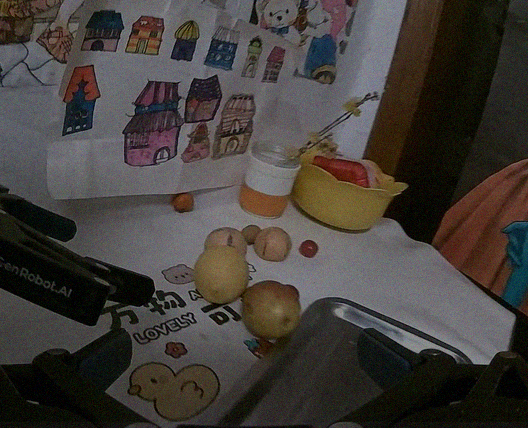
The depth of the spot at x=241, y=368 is 0.269m.
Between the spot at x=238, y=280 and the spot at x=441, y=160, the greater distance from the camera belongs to the spot at x=441, y=160.
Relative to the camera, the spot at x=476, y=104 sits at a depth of 0.708m.
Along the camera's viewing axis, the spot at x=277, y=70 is 0.522m out.
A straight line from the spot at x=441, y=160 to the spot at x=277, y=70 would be 0.513m long.
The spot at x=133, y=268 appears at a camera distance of 0.350m.
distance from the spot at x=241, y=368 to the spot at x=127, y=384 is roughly 0.096m
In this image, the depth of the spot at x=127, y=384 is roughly 0.220m.
